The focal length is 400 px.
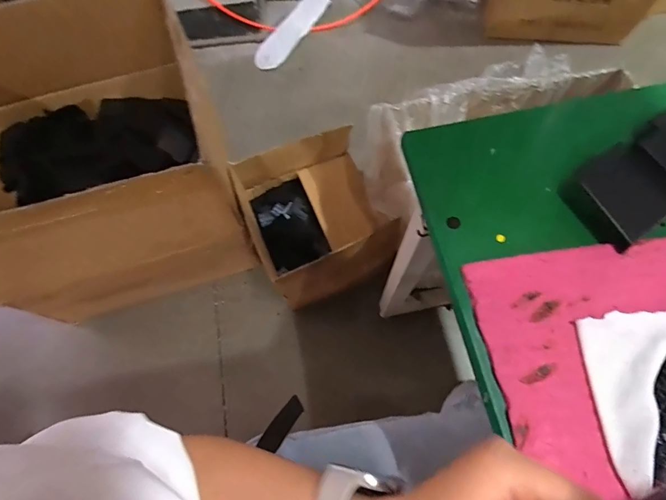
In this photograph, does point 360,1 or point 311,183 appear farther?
point 360,1

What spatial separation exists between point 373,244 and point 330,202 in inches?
10.37

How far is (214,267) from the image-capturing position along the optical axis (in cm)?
104.8

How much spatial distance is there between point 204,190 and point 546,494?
0.684 metres

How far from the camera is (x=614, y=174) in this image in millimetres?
331

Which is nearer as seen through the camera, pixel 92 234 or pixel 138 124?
pixel 92 234

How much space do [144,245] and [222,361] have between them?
364 millimetres

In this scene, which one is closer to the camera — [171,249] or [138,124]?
[171,249]

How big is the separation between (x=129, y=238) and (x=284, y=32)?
914 mm

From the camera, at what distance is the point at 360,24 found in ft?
4.646

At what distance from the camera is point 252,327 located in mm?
1100

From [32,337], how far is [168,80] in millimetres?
971

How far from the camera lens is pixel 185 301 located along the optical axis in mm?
1113

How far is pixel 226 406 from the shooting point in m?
1.030

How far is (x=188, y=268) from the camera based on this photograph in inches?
40.19

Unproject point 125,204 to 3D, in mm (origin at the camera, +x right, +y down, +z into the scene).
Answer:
(-377, -82, 731)

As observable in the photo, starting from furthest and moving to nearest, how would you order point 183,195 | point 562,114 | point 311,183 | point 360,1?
point 360,1, point 311,183, point 183,195, point 562,114

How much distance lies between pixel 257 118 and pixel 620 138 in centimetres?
126.2

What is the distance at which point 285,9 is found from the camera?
1.390 m

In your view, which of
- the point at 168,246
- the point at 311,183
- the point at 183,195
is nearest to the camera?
the point at 183,195

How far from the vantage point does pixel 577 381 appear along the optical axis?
28.2cm

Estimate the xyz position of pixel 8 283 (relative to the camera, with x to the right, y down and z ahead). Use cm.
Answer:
(-62.1, 6.4, 77.3)

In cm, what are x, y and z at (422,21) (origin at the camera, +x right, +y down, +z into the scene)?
(32.3, -82.3, 143.7)
